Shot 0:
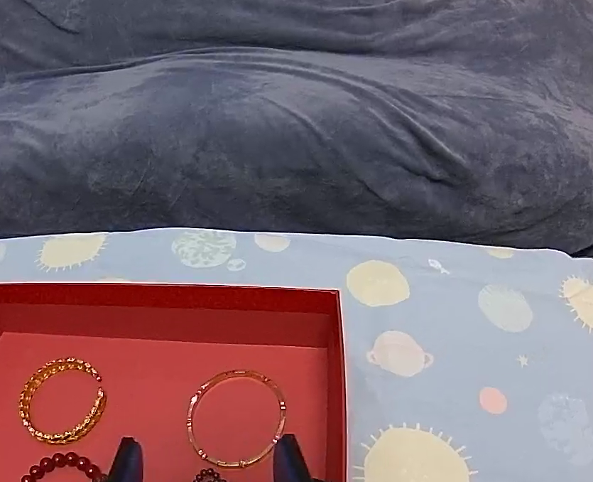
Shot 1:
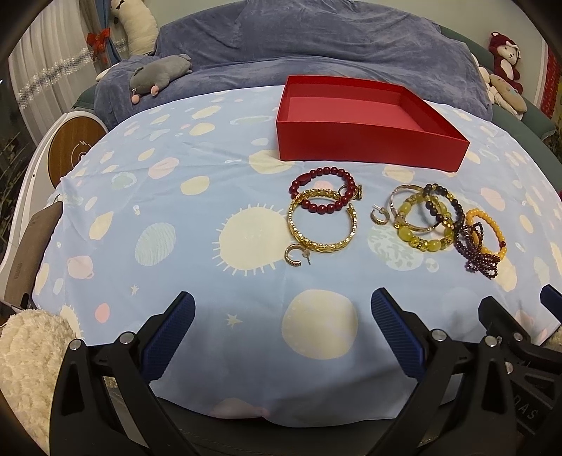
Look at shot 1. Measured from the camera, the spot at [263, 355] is 117 millimeters away.
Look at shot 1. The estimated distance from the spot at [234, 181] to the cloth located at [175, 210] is 69 millimeters.
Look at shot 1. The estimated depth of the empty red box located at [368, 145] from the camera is 208 millimeters.
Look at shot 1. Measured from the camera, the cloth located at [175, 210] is 201 millimeters away.
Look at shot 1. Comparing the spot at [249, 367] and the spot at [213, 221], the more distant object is the spot at [213, 221].
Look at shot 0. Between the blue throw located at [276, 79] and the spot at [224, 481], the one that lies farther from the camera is the blue throw located at [276, 79].
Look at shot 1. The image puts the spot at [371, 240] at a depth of 164 millimeters.
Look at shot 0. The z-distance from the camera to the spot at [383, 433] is 221 millimeters.
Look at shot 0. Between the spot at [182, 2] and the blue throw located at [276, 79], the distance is 422 millimeters.
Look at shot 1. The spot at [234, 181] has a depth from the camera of 221 millimeters.
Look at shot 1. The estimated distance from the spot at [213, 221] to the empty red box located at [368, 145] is 177 millimeters.
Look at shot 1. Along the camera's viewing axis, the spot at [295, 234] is 169 millimeters out.
